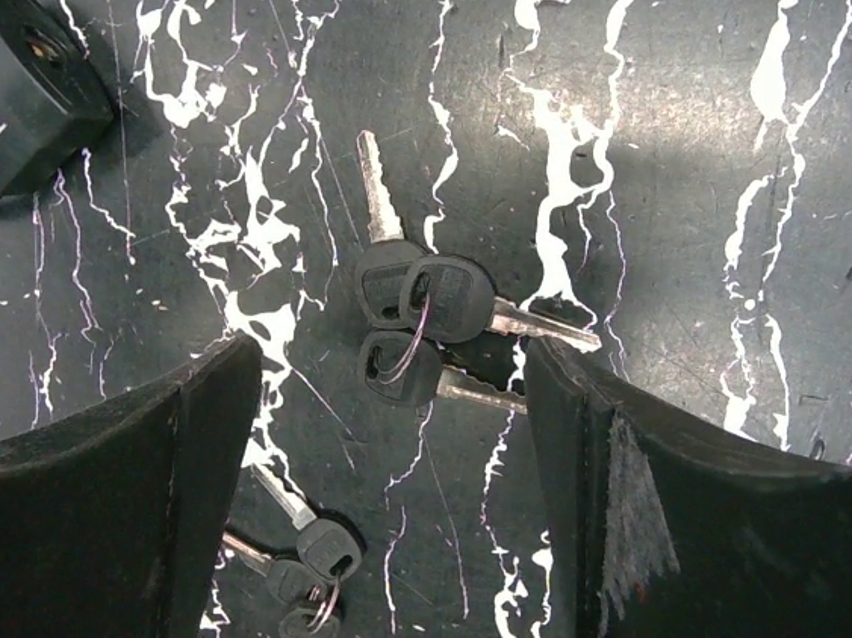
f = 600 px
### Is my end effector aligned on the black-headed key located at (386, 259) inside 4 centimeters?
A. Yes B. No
A

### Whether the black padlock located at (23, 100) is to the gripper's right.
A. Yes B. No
B

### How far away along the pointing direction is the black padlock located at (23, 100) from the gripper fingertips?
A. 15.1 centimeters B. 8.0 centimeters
B

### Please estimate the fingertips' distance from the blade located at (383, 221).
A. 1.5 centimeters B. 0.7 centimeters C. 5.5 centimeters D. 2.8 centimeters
C

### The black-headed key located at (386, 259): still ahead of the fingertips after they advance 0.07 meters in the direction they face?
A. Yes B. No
B

